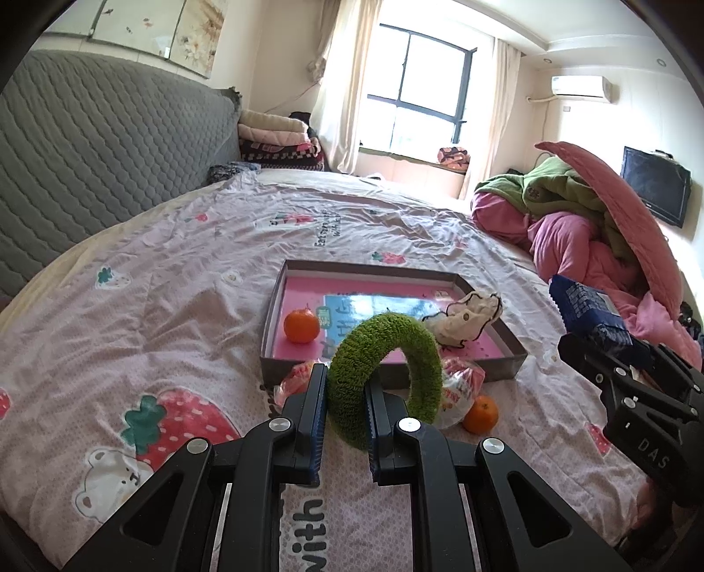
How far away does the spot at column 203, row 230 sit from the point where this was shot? 52.4 centimetres
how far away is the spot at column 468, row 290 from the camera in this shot 42.6 centimetres
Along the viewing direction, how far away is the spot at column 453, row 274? 46.0 centimetres
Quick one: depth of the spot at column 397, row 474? 6.2 centimetres
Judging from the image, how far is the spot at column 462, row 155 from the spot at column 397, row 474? 333.7 centimetres
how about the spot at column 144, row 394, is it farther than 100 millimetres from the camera yes
